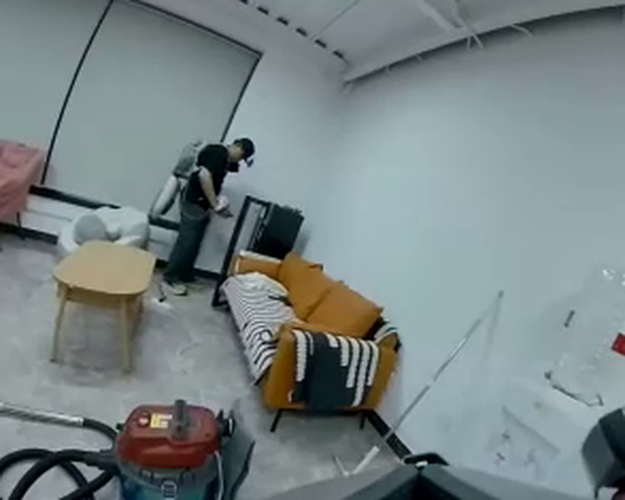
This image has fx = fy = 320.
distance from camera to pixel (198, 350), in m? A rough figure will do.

about 2.16 metres

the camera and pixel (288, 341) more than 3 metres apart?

no

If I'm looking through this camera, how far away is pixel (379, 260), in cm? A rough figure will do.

about 224 centimetres

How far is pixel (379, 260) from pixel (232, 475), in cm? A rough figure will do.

about 167 centimetres

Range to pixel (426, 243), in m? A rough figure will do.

about 1.85 metres

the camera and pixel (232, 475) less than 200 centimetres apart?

yes

